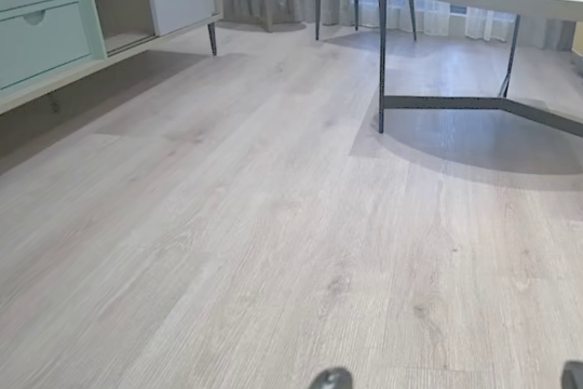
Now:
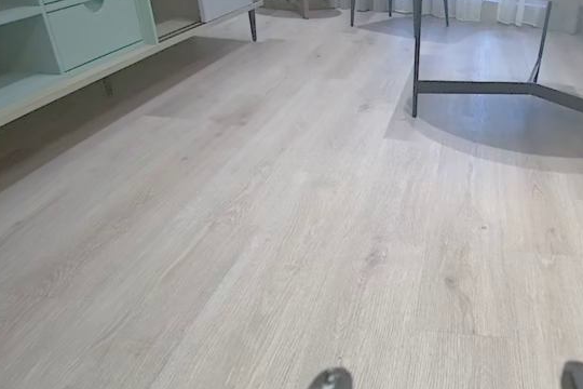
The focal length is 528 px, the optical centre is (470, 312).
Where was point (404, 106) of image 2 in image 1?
[370, 122]
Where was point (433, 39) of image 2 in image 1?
[400, 53]
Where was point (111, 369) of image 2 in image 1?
out of view
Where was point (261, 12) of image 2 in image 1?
[222, 25]
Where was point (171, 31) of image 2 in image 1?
[121, 45]
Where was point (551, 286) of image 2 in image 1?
[527, 313]
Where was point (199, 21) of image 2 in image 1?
[153, 34]
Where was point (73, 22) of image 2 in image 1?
[10, 35]
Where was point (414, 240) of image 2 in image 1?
[380, 265]
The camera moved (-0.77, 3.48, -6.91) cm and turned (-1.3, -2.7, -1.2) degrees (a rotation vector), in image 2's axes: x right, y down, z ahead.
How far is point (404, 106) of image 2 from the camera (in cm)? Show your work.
In image 1: (370, 122)
Lens distortion: small
Without the rotation = (370, 122) rotated by (1.3, 2.7, 1.2) degrees = (399, 108)
Parallax in x = 399 − 404 = -5 px, too small to triangulate
Estimated depth ≈ 191.0 cm
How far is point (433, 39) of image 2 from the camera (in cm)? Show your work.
In image 1: (400, 53)
Lens distortion: small
Without the rotation = (400, 53) rotated by (1.3, 2.7, 1.2) degrees = (430, 38)
Parallax in x = 430 − 433 = -3 px, too small to triangulate
Estimated depth ≈ 293.7 cm
